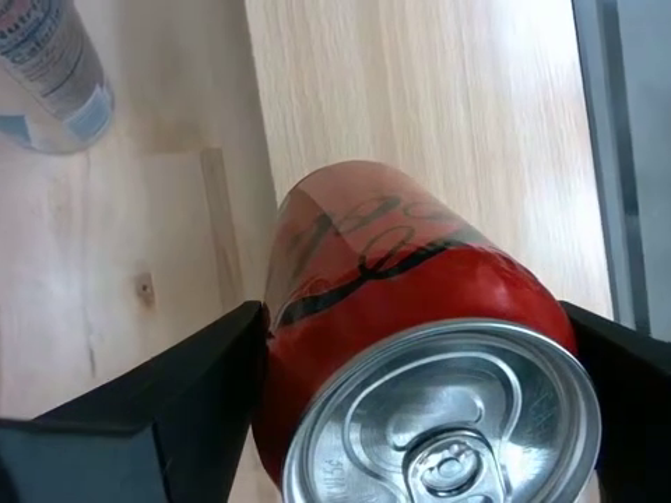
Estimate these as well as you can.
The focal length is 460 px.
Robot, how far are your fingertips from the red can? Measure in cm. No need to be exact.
about 3 centimetres
